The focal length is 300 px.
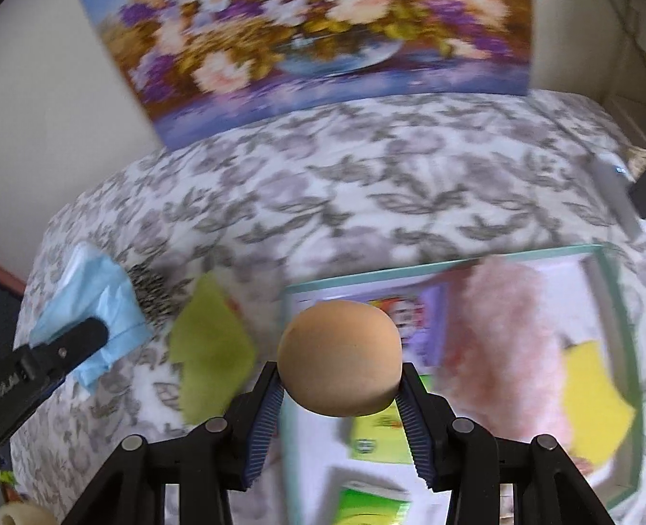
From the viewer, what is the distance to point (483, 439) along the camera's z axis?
61 millimetres

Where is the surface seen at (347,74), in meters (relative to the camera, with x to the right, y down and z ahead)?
(0.030, -0.261, 0.346)

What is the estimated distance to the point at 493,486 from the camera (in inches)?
1.73

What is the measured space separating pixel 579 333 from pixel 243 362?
295 millimetres

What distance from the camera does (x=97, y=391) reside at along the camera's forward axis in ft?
0.88

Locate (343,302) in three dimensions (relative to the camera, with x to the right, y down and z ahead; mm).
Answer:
(8, 15, 108)

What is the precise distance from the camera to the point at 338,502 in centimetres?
15.4

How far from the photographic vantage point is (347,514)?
0.15 m

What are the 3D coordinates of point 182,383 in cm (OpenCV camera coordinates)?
(-12.7, 10.4, 22.5)

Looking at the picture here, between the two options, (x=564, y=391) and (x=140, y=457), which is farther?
(x=564, y=391)

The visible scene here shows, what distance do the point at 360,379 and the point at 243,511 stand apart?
8.21 inches

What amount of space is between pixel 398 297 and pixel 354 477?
0.470 ft

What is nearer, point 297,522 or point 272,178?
point 297,522

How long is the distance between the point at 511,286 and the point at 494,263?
0.02 m

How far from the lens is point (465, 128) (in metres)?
0.31

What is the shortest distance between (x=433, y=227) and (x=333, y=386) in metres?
0.21

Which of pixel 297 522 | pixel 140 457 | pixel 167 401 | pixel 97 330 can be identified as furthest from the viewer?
pixel 167 401

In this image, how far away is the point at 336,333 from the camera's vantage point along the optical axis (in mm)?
100

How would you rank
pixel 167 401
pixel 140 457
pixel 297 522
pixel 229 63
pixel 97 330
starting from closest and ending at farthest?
pixel 140 457 → pixel 97 330 → pixel 297 522 → pixel 167 401 → pixel 229 63

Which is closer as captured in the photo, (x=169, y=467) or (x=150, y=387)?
(x=169, y=467)

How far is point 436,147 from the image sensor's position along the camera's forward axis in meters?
0.30

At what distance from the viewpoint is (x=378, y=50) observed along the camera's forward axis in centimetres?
31.3

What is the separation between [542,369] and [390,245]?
0.17 metres
